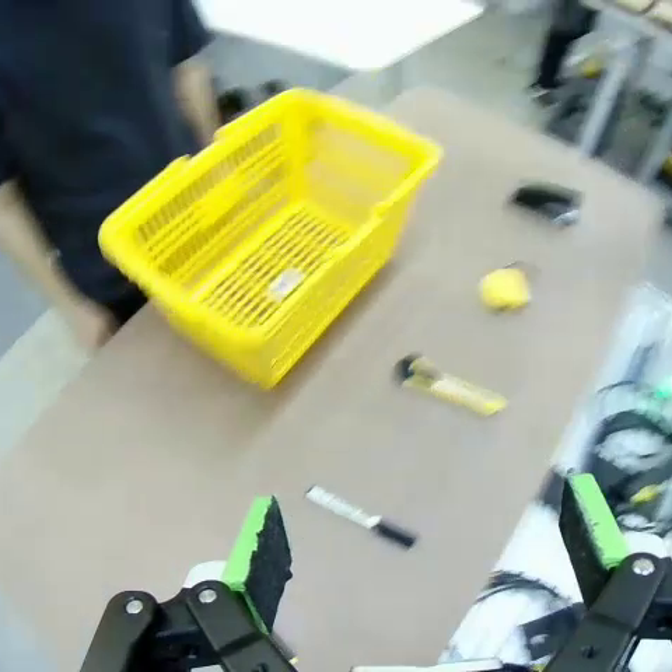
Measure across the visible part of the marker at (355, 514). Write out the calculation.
Actual span ≈ 14.0 cm
Opposite edges: (307, 490), (415, 544)
Span in pixels = √((415 - 307)² + (544 - 490)²) = 121 px
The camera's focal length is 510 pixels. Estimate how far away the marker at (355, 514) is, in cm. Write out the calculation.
Depth = focal length × actual span / span in pixels = 510 × 14.0 / 121 = 59.0 cm
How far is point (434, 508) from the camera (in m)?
0.577
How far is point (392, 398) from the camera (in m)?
0.645
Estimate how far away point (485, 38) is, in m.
3.039
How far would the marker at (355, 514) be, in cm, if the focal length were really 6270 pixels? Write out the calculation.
Depth = focal length × actual span / span in pixels = 6270 × 14.0 / 121 = 725.5 cm
